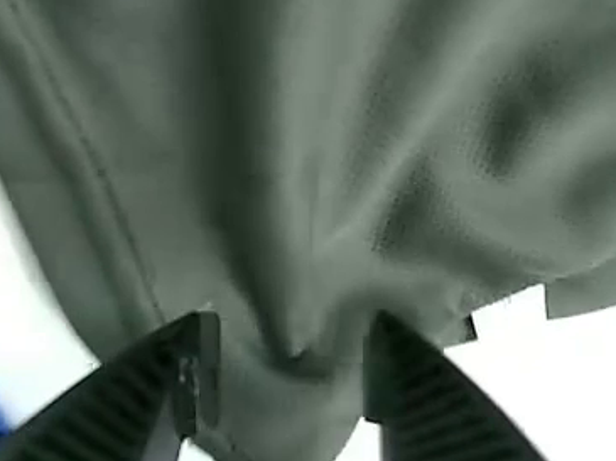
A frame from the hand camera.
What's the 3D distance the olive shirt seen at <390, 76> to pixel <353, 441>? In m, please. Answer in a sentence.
The direct distance between the olive shirt seen at <390, 76> and pixel <353, 441> works out to 0.095 metres.
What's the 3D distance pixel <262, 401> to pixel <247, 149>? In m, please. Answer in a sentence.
The direct distance between pixel <262, 401> and pixel <247, 149> works out to 0.059 metres.
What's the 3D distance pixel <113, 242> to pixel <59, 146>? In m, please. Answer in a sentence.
The direct distance between pixel <113, 242> and pixel <59, 146> works out to 0.022 metres.
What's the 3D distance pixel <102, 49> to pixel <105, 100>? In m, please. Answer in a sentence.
The direct distance between pixel <102, 49> and pixel <105, 100> works out to 0.010 metres.
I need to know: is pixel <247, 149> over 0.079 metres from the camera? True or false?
True
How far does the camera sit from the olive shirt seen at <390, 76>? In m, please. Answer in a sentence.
From where the picture was taken, the olive shirt seen at <390, 76> is about 0.141 metres away.
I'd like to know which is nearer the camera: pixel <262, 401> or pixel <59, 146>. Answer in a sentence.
Weighing pixel <262, 401> against pixel <59, 146> for camera distance, the nearer is pixel <59, 146>.
